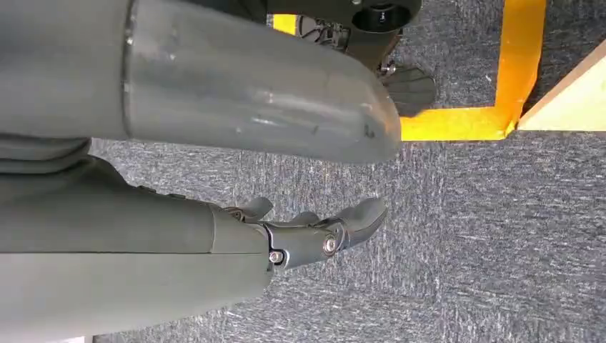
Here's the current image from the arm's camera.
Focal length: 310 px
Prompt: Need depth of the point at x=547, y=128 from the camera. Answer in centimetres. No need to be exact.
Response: 52 cm.

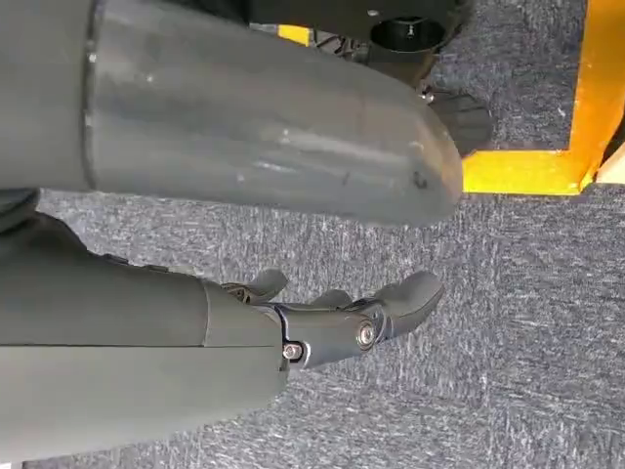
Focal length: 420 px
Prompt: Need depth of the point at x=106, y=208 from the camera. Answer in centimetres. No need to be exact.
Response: 95 cm.

